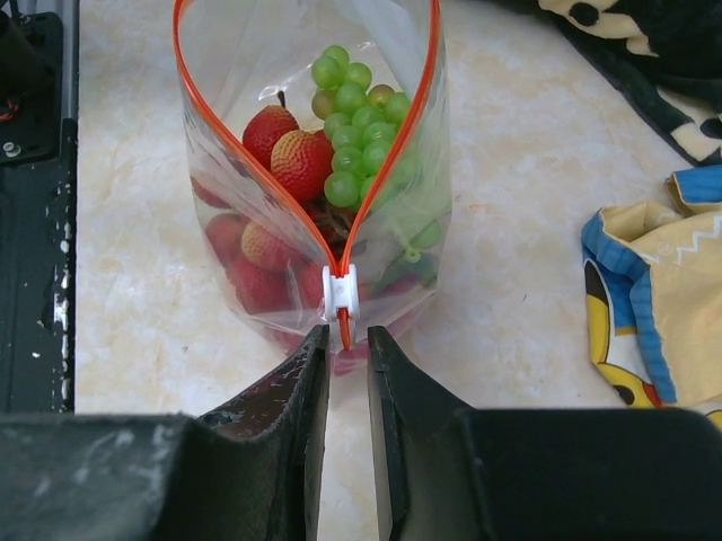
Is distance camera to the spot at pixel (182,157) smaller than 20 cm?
no
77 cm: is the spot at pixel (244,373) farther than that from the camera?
no
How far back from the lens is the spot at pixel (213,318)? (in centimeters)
I'd say 35.4 cm.
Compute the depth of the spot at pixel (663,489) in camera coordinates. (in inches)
Maybe 1.2 in.
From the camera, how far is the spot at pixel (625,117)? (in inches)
17.0 in from the camera.
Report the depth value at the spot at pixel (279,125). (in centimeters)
Roughly 24.1 cm from the viewpoint.
